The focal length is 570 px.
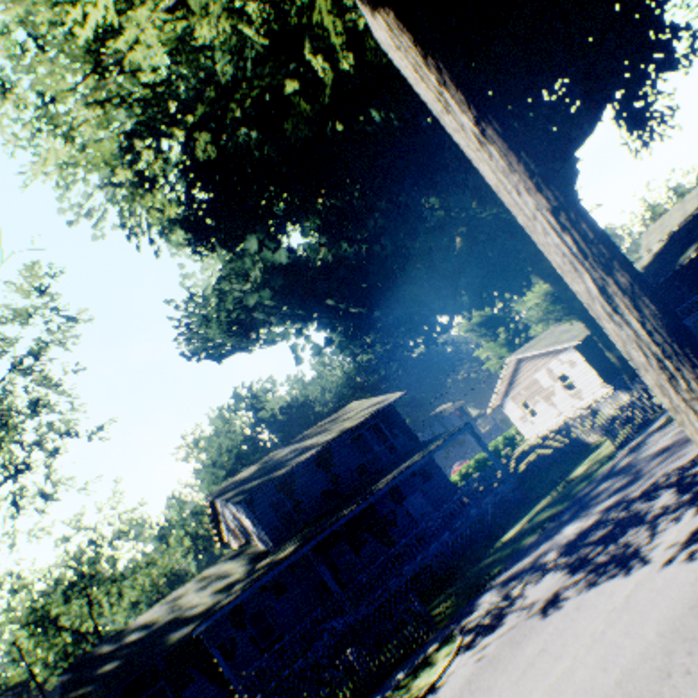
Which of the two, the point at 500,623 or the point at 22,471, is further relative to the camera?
the point at 22,471

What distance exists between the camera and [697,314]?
40.6 m

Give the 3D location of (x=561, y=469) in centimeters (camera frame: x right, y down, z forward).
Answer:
(1038, 590, 2768)

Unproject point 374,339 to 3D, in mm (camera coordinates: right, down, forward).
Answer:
(1190, -443, 25773)

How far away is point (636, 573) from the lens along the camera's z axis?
36.0 ft

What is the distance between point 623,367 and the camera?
2621cm

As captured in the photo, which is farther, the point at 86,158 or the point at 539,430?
the point at 539,430

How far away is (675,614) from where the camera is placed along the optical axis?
8653mm

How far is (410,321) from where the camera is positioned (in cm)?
2457

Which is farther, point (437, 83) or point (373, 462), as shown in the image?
point (373, 462)

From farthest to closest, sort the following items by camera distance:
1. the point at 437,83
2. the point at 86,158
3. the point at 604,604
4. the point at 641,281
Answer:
the point at 86,158 → the point at 604,604 → the point at 437,83 → the point at 641,281

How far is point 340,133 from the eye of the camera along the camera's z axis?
2500 cm

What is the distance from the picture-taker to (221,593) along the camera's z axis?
26.9 metres

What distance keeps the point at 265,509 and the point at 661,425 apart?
18.4 m

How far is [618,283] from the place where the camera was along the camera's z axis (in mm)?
6046

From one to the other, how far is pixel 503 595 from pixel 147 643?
17.8 metres

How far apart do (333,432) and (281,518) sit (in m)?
5.49

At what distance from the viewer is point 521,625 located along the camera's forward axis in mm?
12667

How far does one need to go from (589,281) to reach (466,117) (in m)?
2.43

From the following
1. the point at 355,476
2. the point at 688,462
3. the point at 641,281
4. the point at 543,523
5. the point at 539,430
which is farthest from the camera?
the point at 539,430

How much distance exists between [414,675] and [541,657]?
5027 millimetres

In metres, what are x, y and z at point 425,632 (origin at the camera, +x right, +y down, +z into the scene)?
(2.27, 8.43, 16.86)

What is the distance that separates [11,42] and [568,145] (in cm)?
2283
